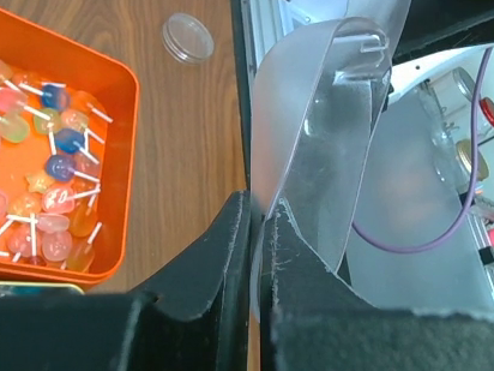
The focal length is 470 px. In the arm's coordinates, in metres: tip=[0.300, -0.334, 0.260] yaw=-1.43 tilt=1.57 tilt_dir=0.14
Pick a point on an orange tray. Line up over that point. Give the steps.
Orange tray: at (28, 46)
Spot straight below the gripper: (16, 360)
Offset right in the picture ≈ -0.076 m, ignoring height (the point only appears right of the landing spot because of the viewpoint)
Offset up in the picture ≈ 0.209 m
Picture right, in the arm's axes = (cos(yaw), sin(yaw)) = (cos(-1.43), sin(-1.43)) = (0.140, -0.990)
Picture up, in the arm's axes = (-sin(yaw), cos(yaw)) = (0.990, 0.140)
Move = offset right × picture right + offset up × picture up = -0.076 × (0.140, -0.990) + 0.209 × (0.990, 0.140) = (0.196, 0.105) m
Target = tip + move = (0.300, -0.334) + (0.196, 0.105) = (0.496, -0.229) m
Distance to move = √(0.196² + 0.105²) = 0.222 m
Already lined up (within 0.02 m)? 0.222 ≥ 0.02, so no
